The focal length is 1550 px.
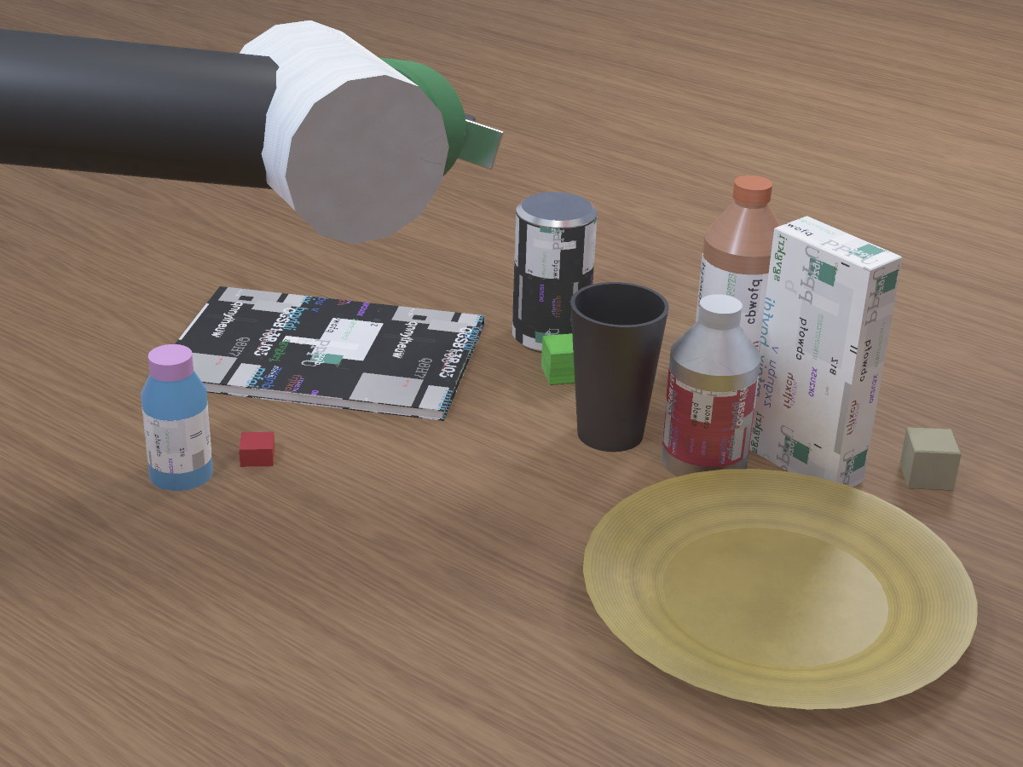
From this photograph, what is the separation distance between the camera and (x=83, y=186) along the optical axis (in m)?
1.570

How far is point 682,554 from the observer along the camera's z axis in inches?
41.34

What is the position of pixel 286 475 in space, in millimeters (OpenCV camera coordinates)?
(-164, 67, 1126)

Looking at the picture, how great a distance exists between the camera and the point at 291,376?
48.48 inches

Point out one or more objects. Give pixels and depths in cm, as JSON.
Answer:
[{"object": "cup", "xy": [615, 360], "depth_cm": 111.8}, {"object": "bottle", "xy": [710, 392], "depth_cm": 109.3}]

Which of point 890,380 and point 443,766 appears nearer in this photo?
point 443,766

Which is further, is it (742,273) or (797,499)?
(742,273)

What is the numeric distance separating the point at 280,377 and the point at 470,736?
1.394ft

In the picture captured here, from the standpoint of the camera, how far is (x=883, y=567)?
104.0 centimetres

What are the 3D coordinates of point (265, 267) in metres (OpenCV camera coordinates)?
(-0.226, -0.107, 1.422)

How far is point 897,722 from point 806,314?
302 mm

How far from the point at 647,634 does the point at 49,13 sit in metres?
1.462

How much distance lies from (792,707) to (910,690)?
7.5cm

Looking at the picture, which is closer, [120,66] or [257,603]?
[120,66]

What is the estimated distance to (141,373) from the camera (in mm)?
1247

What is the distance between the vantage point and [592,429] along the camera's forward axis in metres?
1.160

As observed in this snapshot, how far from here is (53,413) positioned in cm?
119.0

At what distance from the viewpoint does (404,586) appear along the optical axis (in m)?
1.017
